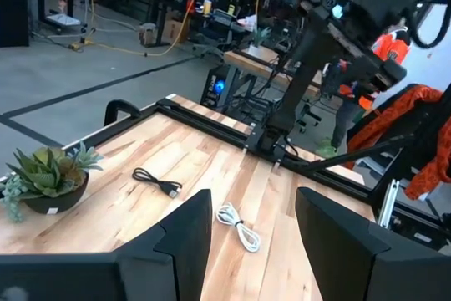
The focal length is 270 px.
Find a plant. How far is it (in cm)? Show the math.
Location: (48, 176)
Edges: (35, 152), (60, 195)
Size in pixels = √((60 - 35)² + (195 - 152)²) = 50 px
True size ≈ 7.6 cm
Depth = focal length × true size / size in pixels = 270 × 7.6 / 50 = 41.0 cm
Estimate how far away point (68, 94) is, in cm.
236.1
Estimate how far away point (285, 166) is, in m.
0.834
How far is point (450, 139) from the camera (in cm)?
165.4
